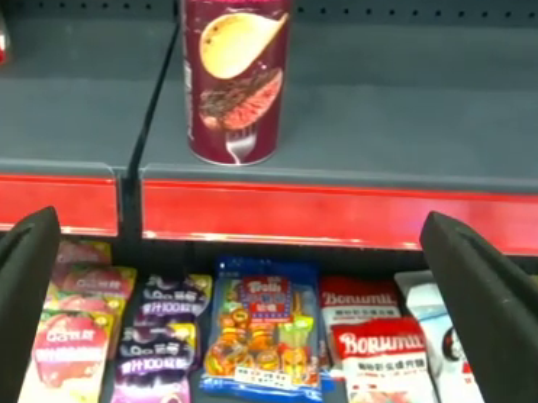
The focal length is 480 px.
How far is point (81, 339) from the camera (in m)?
0.65
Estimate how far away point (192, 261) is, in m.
0.75
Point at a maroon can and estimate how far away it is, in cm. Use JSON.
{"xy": [235, 7], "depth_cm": 25.2}
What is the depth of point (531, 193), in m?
0.30
